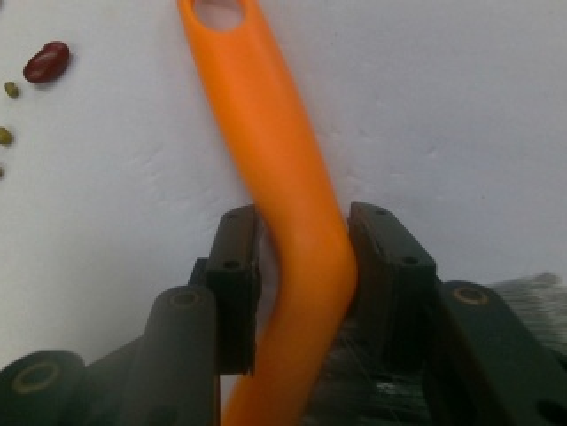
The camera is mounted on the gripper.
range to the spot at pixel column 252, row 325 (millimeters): 73
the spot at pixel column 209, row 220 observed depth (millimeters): 112
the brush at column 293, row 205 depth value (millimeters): 84
